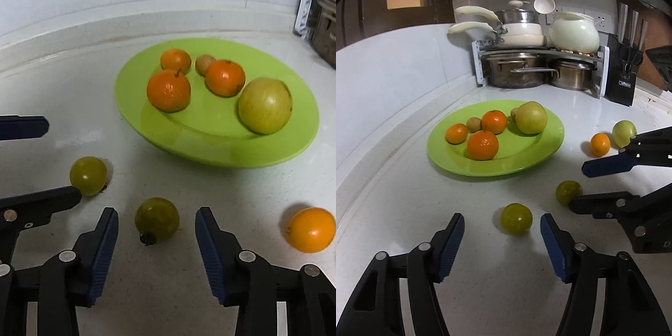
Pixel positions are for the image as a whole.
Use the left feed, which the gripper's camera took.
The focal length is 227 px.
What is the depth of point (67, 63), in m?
0.305
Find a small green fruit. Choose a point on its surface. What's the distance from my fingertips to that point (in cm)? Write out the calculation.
Where the fingertips would meet: pixel (158, 213), depth ≈ 12.9 cm
Small green fruit: pixel (157, 221), depth ≈ 13.1 cm
Forward = object depth - fingertip depth = 13.1 - 12.9 = 0.2 cm
Right of the fingertips ≈ -0.1 cm
Down from the fingertips ≈ 0.5 cm
Distance = √(forward² + right² + down²) = √(0.2² + (-0.1)² + 0.5²) = 0.5 cm
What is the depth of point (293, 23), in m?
0.364
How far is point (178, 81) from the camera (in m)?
0.192
